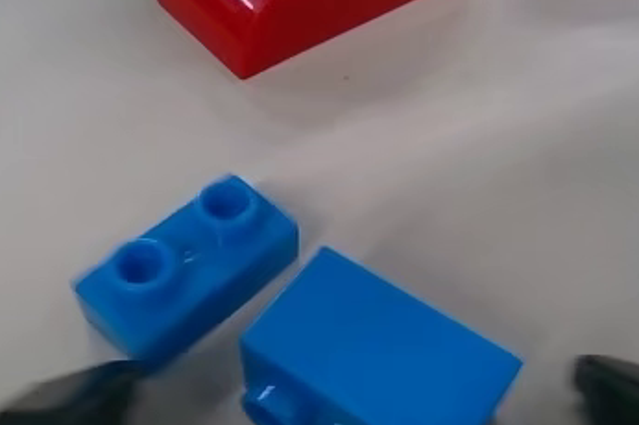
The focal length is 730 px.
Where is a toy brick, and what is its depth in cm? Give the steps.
Pixel: (176, 281)
Edge pixels: (106, 335), (273, 204)
Apparent size = sqrt((273 - 106)^2 + (335 - 204)^2) = 212 px
Real size ≈ 3.2 cm
Depth = focal length * real size / apparent size = 730 * 3.2 / 212 = 11.0 cm
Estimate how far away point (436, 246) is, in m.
0.122
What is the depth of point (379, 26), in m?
0.154
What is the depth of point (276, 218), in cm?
11.3
